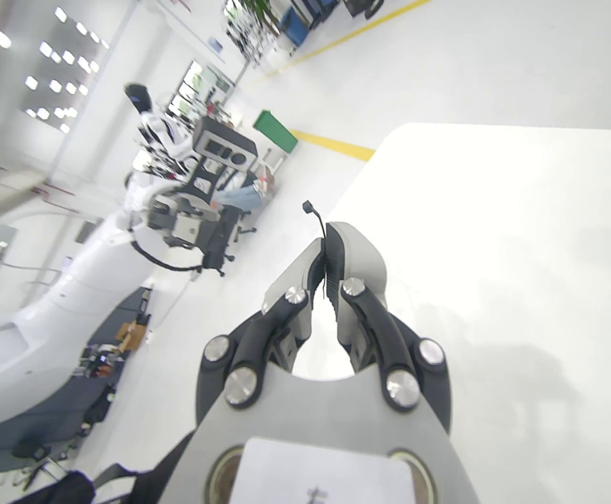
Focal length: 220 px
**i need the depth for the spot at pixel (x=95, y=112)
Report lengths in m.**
around 4.78 meters

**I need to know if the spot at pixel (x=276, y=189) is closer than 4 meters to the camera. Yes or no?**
yes

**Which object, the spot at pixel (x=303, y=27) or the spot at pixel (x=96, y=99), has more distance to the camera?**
the spot at pixel (x=96, y=99)

